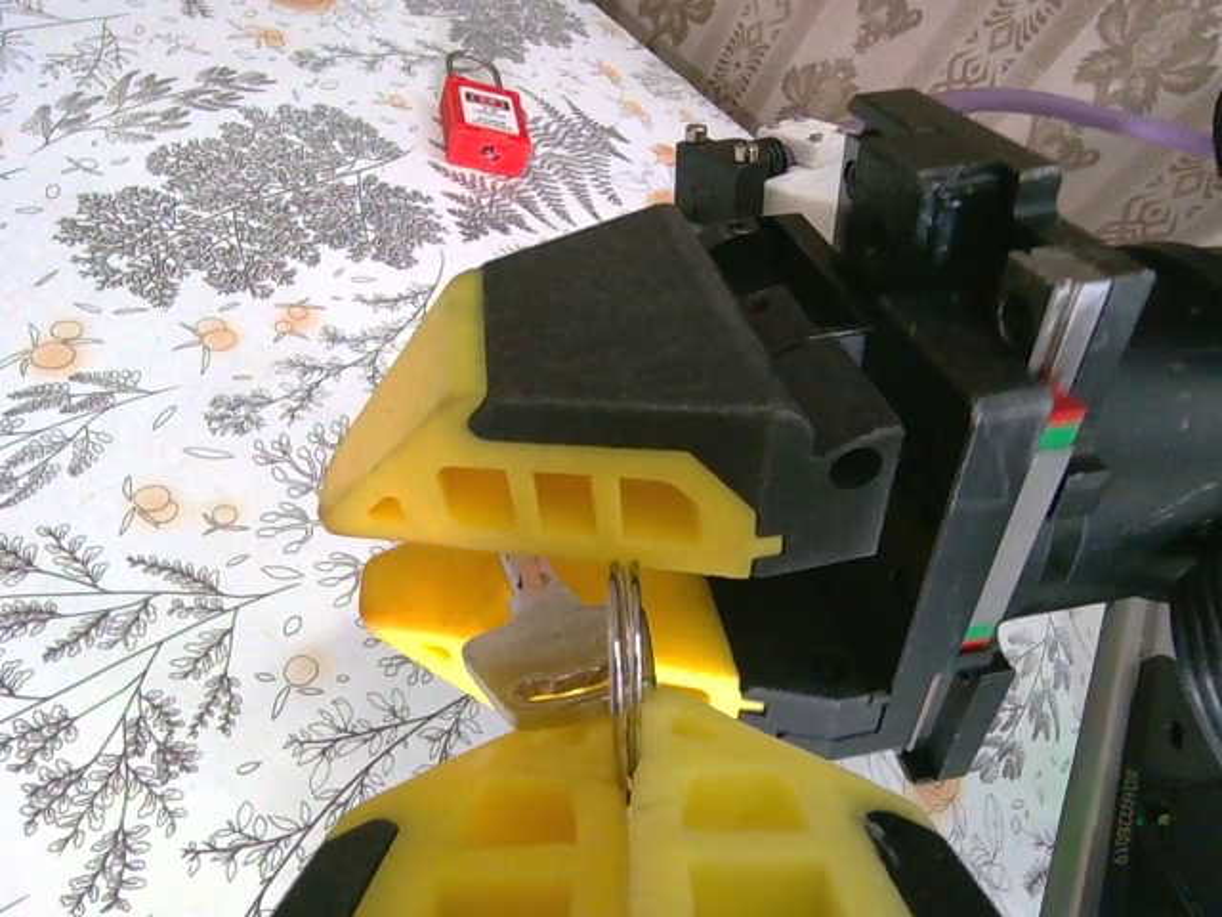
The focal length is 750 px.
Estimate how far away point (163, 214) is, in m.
0.278
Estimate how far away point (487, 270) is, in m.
0.106
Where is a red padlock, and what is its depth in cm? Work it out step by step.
Location: (482, 113)
Endpoints: (442, 114), (524, 114)
Span in pixels = 524 - 442 = 82 px
Physical span ~ 4.1 cm
Distance = focal length * physical span / span in pixels = 750 * 4.1 / 82 = 37.5 cm
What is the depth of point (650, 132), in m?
0.457
